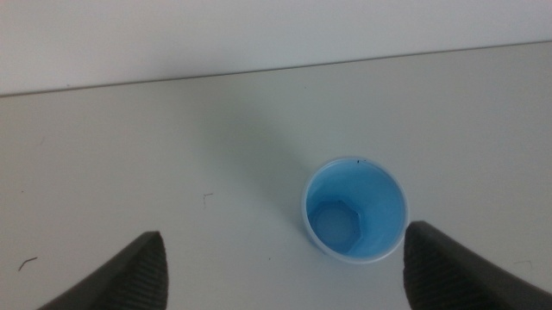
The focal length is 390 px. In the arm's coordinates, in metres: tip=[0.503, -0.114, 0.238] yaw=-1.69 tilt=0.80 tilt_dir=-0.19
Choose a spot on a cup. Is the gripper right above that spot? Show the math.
Cup: at (354, 205)
Spot straight below the gripper: (269, 298)
Error right in the picture ≈ 0.073 m
Error up in the picture ≈ 0.071 m
Picture right, in the arm's axes = (cos(yaw), sin(yaw)) = (cos(-1.69), sin(-1.69)) = (-0.119, -0.993)
Picture up, in the arm's axes = (-sin(yaw), cos(yaw)) = (0.993, -0.119)
Move = error right * picture right + error up * picture up = 0.073 * (-0.119, -0.993) + 0.071 * (0.993, -0.119) = (0.062, -0.081) m
Target = tip + move = (0.503, -0.114) + (0.062, -0.081) = (0.565, -0.195) m
Distance to move = sqrt(0.062^2 + (-0.081)^2) = 0.102 m
Lined up (within 0.02 m)? 0.102 >= 0.02, so no
